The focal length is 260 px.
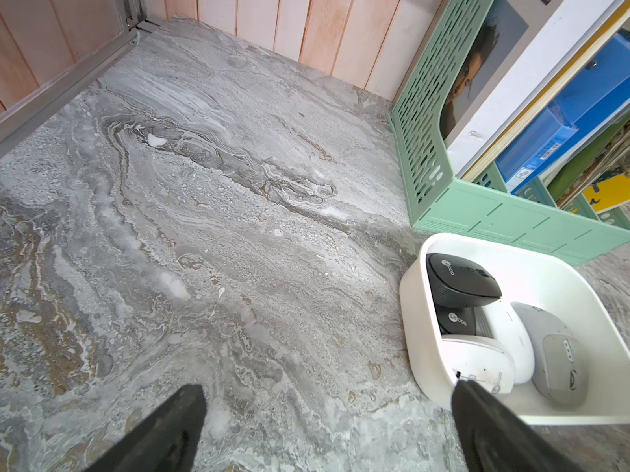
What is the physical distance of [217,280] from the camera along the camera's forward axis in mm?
253

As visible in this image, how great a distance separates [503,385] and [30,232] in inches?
16.82

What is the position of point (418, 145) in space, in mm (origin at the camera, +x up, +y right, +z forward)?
(122, 151, 377)

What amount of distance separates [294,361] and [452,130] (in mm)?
305

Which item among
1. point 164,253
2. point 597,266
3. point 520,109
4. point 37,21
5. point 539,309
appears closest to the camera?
point 164,253

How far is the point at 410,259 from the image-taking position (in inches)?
12.88

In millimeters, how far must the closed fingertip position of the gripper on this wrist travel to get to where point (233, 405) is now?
147

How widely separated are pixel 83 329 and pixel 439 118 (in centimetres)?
42.2

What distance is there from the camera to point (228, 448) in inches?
7.51

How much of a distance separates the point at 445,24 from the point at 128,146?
1.434 feet

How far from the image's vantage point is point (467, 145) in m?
0.318

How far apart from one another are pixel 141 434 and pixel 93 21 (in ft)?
1.870

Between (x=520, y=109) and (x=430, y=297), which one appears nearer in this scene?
(x=430, y=297)

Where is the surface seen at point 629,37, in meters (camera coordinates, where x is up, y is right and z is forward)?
(0.184, 0.313, 0.250)

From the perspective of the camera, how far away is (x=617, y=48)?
9.43 inches

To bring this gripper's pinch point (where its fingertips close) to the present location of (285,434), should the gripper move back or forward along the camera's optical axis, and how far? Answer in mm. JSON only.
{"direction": "forward", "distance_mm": 108}

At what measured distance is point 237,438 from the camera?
19.5 cm

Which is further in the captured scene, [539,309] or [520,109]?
[539,309]

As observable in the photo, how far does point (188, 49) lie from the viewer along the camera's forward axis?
43.3 centimetres

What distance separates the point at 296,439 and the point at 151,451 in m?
0.166

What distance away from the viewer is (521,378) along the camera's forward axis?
26.2cm

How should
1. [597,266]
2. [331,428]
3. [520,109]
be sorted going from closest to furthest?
[331,428], [520,109], [597,266]

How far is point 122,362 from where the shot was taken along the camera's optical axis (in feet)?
0.666

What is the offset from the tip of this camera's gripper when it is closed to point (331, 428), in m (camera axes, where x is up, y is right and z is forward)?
(-0.094, 0.009, 0.118)

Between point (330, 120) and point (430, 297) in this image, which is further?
point (330, 120)

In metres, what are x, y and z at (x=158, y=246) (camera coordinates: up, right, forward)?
(-0.010, -0.145, 0.256)

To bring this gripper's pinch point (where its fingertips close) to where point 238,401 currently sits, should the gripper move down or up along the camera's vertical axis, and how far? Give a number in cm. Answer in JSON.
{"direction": "down", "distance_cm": 6.8}
